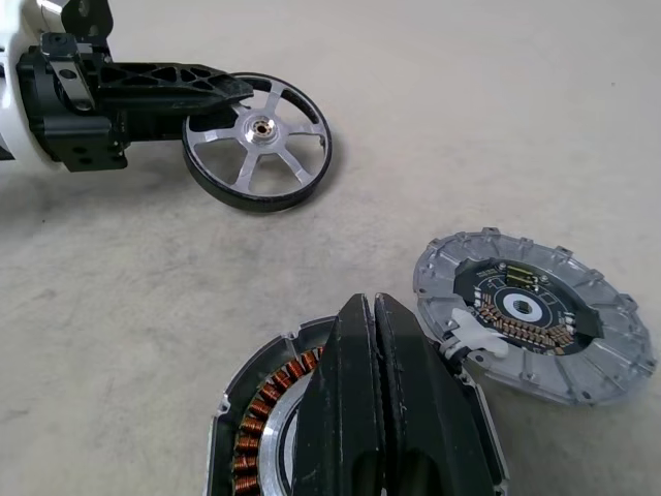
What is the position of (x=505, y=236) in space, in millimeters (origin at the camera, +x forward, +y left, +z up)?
(186, -83, 6)

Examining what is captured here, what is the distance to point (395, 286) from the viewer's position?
0.180 metres

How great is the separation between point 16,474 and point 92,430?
25 millimetres

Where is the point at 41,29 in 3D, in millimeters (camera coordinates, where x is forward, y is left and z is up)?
(184, 129, 101)

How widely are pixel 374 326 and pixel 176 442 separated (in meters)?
0.099

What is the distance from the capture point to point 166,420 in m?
0.147

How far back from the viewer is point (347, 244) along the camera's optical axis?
20.0 centimetres

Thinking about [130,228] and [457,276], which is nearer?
[457,276]

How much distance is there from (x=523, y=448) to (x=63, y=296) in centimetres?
20.0

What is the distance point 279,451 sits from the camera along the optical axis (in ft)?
0.386

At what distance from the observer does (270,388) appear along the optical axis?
0.428 feet

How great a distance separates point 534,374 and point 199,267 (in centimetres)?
14.7

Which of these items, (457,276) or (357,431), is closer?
(357,431)

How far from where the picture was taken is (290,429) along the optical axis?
0.121 m

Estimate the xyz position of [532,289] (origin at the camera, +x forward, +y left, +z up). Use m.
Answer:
(0.167, -0.086, -0.017)

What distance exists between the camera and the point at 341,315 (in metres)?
0.084

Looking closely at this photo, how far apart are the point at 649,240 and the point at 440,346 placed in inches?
4.97

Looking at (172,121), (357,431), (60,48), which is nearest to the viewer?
(357,431)

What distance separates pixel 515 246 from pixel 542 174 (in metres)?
0.067

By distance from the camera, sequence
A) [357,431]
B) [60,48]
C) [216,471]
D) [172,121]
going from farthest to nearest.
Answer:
[172,121], [60,48], [216,471], [357,431]

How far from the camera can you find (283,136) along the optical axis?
0.220m

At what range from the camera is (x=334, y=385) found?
6.9cm

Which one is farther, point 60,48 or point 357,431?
point 60,48
